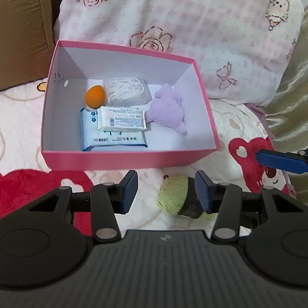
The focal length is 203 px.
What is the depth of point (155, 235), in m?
0.061
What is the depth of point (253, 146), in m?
0.524
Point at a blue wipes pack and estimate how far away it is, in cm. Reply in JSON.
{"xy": [113, 140], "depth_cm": 35.8}
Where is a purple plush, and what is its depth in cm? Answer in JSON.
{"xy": [167, 112], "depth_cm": 42.0}
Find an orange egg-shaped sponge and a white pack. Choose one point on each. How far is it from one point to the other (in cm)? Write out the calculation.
Orange egg-shaped sponge: at (95, 96), depth ≈ 36.7 cm
White pack: at (121, 121), depth ≈ 35.6 cm
Offset in the image plane ≈ 7.3 cm
Depth offset = 36.7 - 35.6 = 1.1 cm
Straight-line distance = √(offset in the image plane² + depth offset²) = √(7.3² + 1.1²) = 7.4 cm
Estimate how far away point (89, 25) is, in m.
0.321
